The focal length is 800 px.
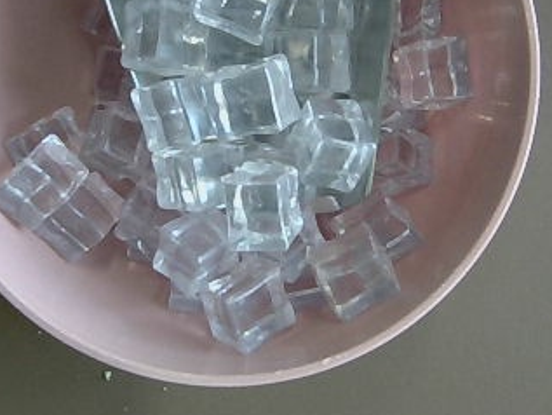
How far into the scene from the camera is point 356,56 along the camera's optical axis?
266mm

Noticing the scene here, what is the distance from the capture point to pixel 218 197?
0.267 meters

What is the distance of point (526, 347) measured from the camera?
356 millimetres

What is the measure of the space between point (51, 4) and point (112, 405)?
172 millimetres

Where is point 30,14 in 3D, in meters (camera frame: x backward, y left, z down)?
(-0.298, 0.093, -0.073)

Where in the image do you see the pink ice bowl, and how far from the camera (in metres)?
[488, 44], 0.279 metres

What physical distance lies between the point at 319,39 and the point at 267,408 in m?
0.172

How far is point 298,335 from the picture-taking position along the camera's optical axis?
0.278 meters

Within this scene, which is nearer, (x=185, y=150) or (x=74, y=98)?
(x=185, y=150)

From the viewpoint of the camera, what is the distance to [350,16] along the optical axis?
0.862ft

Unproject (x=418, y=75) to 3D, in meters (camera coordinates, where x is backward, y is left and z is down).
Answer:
(-0.298, -0.053, -0.049)

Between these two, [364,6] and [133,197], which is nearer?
[364,6]

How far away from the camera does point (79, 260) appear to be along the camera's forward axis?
0.297 metres

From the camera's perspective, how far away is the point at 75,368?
0.355 metres

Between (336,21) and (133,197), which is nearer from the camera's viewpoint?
(336,21)

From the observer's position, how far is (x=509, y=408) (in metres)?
0.357

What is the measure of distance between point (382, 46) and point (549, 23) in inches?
4.72

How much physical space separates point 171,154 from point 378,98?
0.071m
